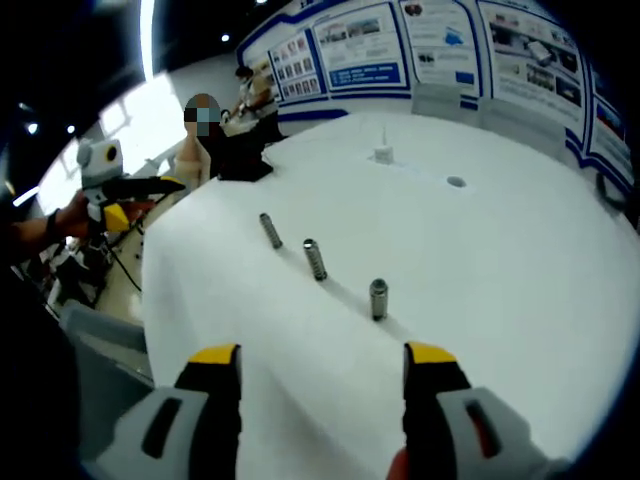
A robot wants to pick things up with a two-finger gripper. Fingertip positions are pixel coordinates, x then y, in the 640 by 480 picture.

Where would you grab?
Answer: [[295, 262], [339, 263]]

